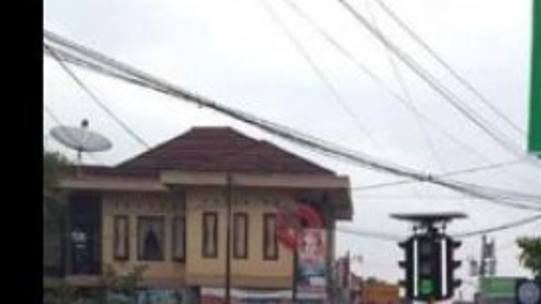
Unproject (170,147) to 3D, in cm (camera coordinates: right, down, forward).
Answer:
(-152, -7, 2095)

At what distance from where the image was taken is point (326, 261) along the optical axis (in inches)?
993

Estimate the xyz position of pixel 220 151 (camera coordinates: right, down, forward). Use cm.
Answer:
(-78, -1, 2124)

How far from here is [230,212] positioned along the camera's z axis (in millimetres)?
21118

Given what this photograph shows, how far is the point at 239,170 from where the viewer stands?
21.6 m

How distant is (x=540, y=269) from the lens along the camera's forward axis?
2636cm

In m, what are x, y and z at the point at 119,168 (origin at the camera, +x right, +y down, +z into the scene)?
(-2.28, 0.26, 20.79)

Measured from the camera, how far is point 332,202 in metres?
24.0

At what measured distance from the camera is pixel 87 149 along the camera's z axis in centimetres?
1443

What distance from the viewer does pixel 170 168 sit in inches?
816

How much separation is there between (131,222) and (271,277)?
299cm

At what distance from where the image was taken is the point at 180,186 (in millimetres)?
21007

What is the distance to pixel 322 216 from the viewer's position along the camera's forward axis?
23275 millimetres
